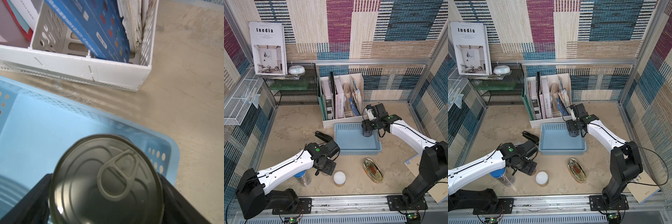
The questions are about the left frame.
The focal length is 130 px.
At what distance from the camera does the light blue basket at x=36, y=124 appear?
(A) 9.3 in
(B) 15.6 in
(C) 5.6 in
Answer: A
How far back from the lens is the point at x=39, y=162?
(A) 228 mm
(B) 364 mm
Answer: A
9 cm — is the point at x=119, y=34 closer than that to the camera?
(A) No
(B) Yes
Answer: A
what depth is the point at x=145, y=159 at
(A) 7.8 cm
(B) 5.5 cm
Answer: A
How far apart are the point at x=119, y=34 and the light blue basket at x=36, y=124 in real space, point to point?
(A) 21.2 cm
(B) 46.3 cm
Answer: A
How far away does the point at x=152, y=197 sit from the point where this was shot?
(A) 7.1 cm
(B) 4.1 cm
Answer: A
